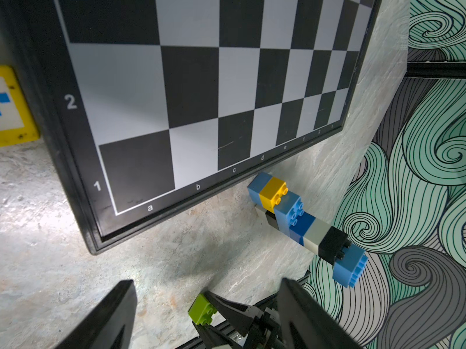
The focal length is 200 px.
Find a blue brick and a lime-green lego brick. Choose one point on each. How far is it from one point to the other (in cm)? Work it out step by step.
Blue brick: at (263, 178), depth: about 26.4 cm
Lime-green lego brick: at (201, 311), depth: about 27.3 cm
Difference across the image: about 19.3 cm
Depth difference = 27.3 - 26.4 = 0.9 cm
Straight-line distance = sqrt(difference across the image^2 + depth difference^2) = sqrt(19.3^2 + 0.9^2) = 19.3 cm
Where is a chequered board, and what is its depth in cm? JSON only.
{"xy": [206, 80], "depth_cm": 12.3}
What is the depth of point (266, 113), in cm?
17.2
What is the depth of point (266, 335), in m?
0.247
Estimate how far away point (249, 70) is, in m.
0.143
